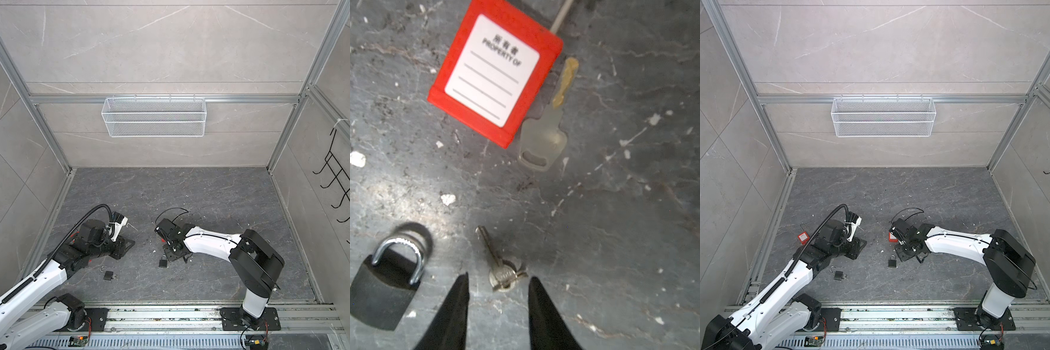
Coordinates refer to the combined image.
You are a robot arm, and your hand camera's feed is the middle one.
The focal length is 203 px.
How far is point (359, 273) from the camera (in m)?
0.105
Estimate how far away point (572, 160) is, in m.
0.106
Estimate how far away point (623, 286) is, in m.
0.118
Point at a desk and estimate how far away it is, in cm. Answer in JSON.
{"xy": [690, 208], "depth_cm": 11.0}
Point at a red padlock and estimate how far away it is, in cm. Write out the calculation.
Position in the image: (496, 74)
Endpoints: (453, 42), (538, 92)
Size in the image = √((538 − 453)² + (92 − 42)²) = 99 px
Physical size ≈ 3.8 cm
Depth = focal length × physical size / size in the image = 203 × 3.8 / 99 = 7.8 cm
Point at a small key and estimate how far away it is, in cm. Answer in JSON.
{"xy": [502, 272], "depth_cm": 11.7}
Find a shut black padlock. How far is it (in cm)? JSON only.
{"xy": [382, 292], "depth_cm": 10.6}
